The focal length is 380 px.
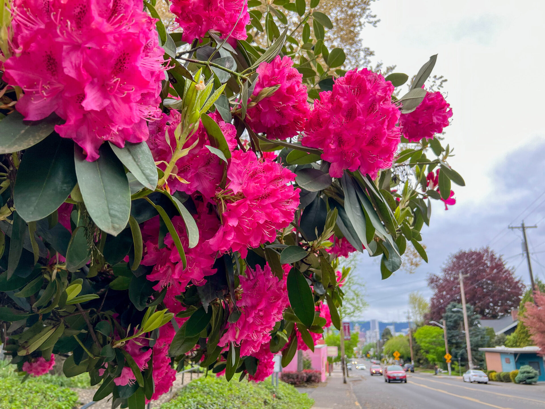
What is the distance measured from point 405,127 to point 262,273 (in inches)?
43.2

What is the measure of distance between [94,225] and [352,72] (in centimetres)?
85

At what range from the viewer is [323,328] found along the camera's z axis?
240 cm

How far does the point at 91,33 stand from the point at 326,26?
1892mm

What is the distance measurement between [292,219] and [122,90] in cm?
53

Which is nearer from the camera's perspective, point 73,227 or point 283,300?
point 73,227

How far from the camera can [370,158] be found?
116 cm

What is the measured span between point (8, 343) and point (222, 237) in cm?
190

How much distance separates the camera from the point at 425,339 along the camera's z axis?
124ft

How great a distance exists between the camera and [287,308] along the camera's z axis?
1803 mm

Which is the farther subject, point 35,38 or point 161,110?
point 161,110

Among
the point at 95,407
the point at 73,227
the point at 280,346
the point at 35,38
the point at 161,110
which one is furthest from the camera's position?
the point at 95,407

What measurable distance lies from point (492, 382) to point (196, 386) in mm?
25701

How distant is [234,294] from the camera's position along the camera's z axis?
47.4 inches

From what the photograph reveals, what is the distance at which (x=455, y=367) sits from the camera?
3466 cm

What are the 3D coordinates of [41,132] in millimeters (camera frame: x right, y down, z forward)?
(-389, -122, 638)

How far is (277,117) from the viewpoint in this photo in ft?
4.21

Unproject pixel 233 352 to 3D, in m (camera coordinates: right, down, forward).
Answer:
(-0.15, 0.59, 1.50)

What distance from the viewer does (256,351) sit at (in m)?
1.41

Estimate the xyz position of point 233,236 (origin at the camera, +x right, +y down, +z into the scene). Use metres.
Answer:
(-0.09, 0.08, 0.91)

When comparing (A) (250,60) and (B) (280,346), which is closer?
(A) (250,60)

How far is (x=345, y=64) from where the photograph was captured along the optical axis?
603cm

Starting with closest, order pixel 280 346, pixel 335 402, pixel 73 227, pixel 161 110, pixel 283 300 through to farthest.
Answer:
pixel 161 110 → pixel 73 227 → pixel 283 300 → pixel 280 346 → pixel 335 402
